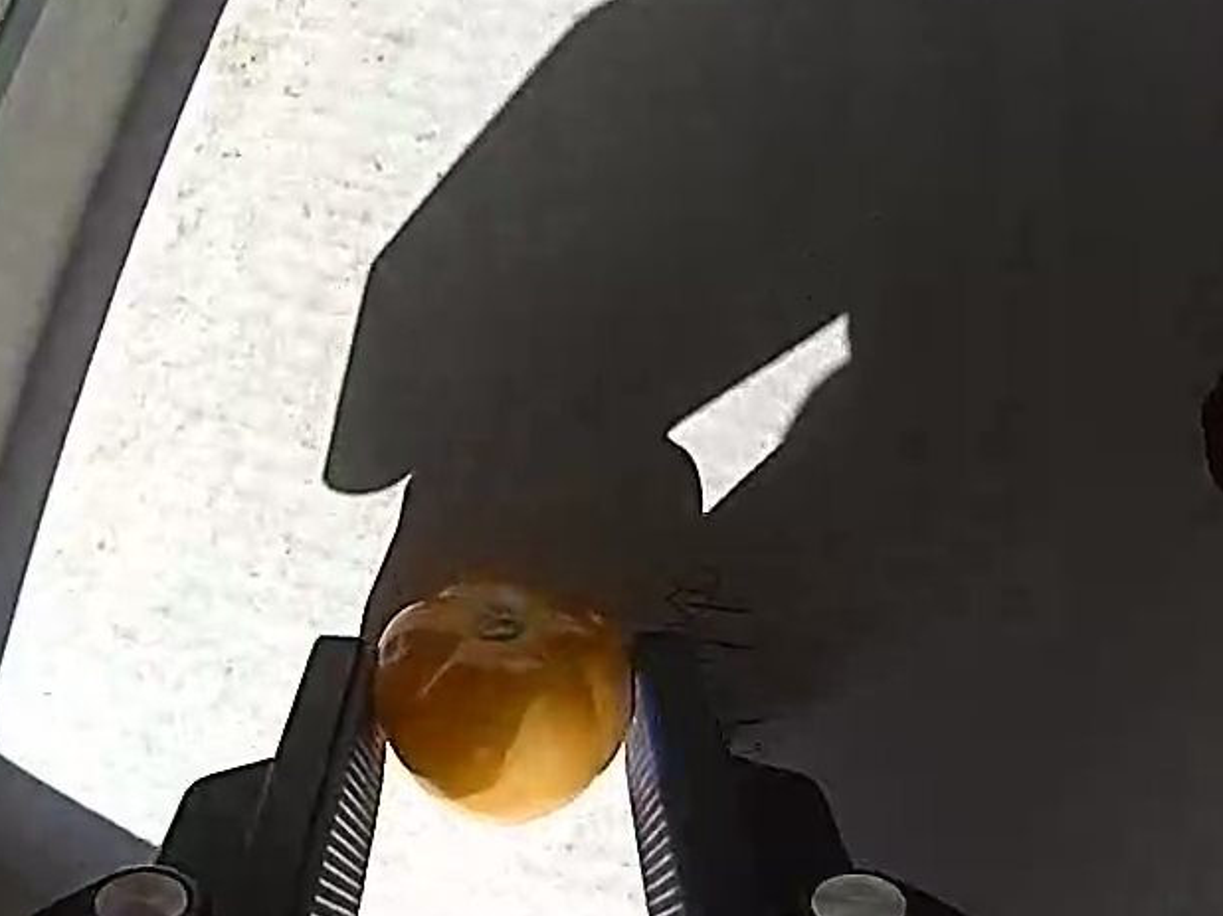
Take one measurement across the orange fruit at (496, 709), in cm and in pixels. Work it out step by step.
Real span ~ 2.3 cm
Opposite edges: (473, 817), (524, 587)
Span in pixels = sqrt((524 - 473)**2 + (817 - 587)**2) = 236 px
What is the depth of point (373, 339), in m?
0.14
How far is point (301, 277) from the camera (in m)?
0.14
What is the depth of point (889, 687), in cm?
12.5
